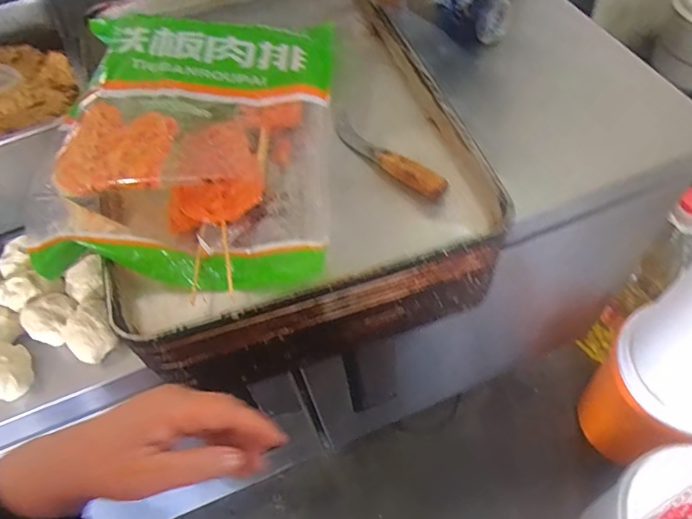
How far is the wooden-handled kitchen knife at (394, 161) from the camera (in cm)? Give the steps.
Edge pixels: (335, 123), (443, 195)
True size across the line of sight ≈ 14.6 cm
Size in pixels = sqrt((443 - 335)^2 + (195 - 123)^2) = 130 px
Focal length ≈ 500 px
Distance = focal length * true size / size in pixels = 500 * 14.6 / 130 = 56.2 cm
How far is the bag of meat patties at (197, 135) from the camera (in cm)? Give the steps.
Edge pixels: (28, 212), (328, 212)
True size across the line of sight ≈ 33.6 cm
Size in pixels = 328 - 28 = 300 px
Distance = focal length * true size / size in pixels = 500 * 33.6 / 300 = 56.0 cm
